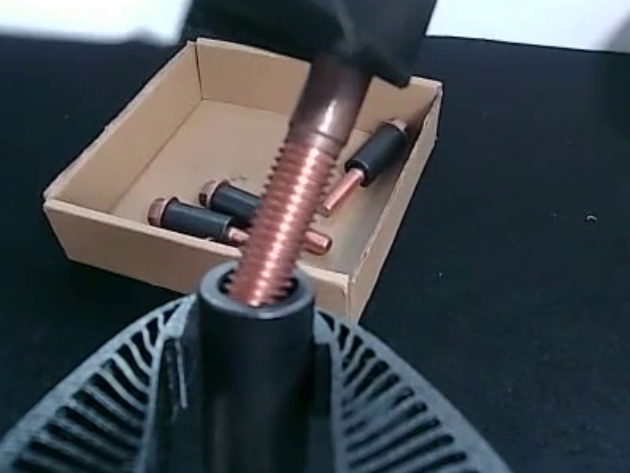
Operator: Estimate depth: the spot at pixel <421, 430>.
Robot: Estimated at 0.099 m.
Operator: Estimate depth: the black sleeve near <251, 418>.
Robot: Estimated at 0.122 m.
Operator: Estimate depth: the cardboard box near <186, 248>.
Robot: Estimated at 0.321 m.
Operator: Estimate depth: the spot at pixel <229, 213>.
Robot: Estimated at 0.371 m.
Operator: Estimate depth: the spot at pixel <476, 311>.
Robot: Estimated at 0.342 m.
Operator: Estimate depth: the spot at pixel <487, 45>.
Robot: Estimated at 0.504 m.
